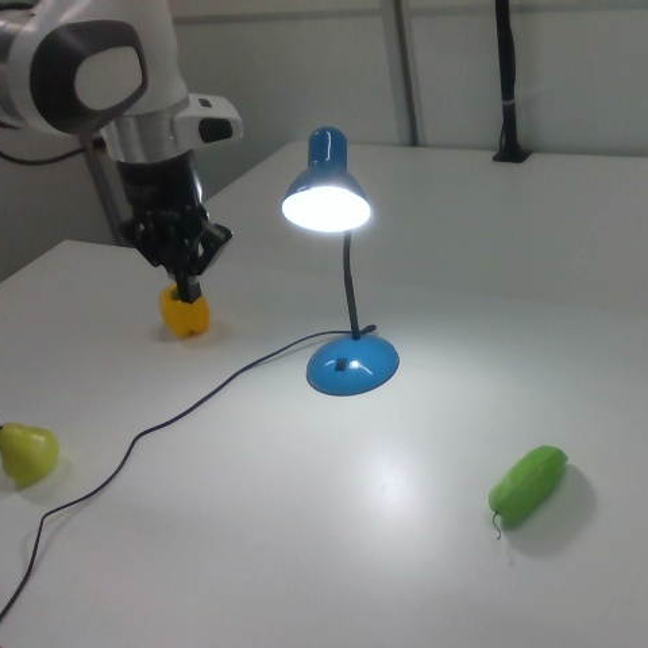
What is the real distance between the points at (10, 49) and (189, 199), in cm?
22.0
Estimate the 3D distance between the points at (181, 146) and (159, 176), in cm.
3.6
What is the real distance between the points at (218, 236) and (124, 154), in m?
0.122
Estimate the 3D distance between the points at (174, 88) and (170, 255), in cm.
18.7
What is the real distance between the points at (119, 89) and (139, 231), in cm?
21.8
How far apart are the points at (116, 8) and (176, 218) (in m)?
0.218
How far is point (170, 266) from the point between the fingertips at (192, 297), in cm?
4.9
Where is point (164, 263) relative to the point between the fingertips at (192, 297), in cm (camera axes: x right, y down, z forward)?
-2.4, -3.6, -2.5
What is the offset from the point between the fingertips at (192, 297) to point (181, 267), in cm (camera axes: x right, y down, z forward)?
-0.1, -3.0, -4.0
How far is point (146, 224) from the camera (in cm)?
84.8
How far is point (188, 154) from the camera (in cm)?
81.4
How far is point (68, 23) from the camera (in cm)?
65.3
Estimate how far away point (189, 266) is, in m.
0.877
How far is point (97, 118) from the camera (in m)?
0.680
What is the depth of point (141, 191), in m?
0.800
